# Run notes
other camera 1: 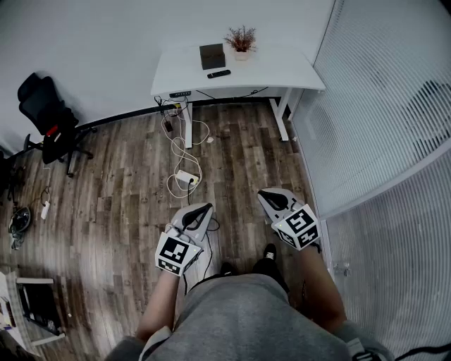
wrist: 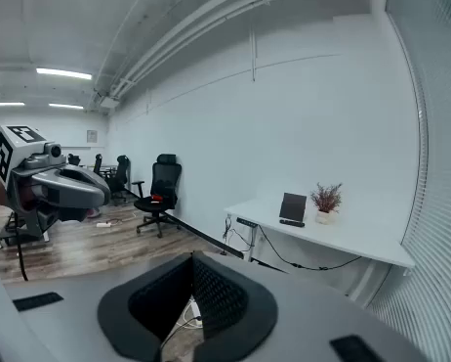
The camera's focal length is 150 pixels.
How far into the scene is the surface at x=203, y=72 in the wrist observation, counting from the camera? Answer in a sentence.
The surface at x=203, y=72 in the wrist observation sits 6.0 ft from the camera.

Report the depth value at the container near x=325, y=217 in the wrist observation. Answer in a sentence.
The depth of the container near x=325, y=217 in the wrist observation is 3.0 ft.

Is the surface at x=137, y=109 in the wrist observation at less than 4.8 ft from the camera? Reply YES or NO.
NO

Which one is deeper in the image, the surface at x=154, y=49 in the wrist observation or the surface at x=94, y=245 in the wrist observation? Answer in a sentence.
Comparing how far the surface at x=94, y=245 in the wrist observation and the surface at x=154, y=49 in the wrist observation are from the camera, the farther is the surface at x=154, y=49 in the wrist observation.

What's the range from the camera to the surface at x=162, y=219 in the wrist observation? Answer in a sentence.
Looking through the camera, the surface at x=162, y=219 in the wrist observation is about 6.8 ft away.

